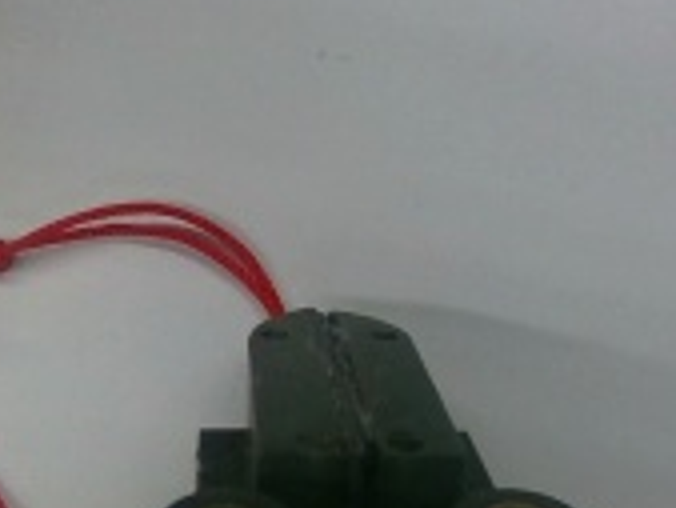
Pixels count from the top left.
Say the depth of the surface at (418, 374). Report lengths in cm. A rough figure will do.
8 centimetres.
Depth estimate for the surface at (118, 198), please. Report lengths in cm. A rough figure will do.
11 centimetres.
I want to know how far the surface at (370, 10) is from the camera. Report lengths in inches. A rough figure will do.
5 inches.
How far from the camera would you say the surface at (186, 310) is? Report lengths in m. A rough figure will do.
0.11 metres.
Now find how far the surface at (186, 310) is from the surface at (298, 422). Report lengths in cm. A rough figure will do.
4 centimetres.
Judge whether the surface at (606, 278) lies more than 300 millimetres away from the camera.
No.
